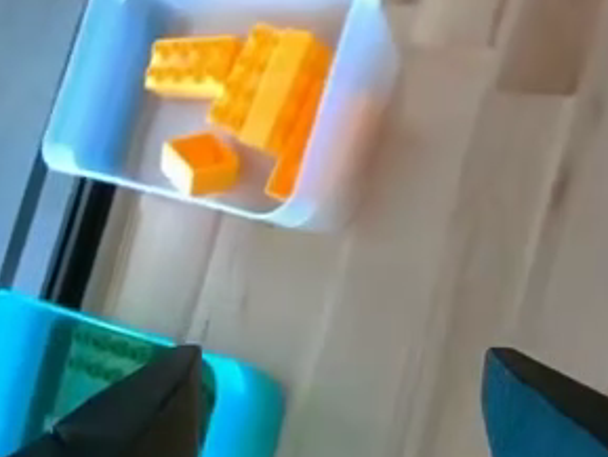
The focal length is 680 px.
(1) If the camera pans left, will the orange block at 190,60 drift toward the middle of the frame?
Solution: yes
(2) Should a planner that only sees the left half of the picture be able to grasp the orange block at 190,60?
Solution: yes
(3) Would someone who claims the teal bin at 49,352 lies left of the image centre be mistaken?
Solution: no
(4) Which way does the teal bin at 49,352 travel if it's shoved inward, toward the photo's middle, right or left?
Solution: right
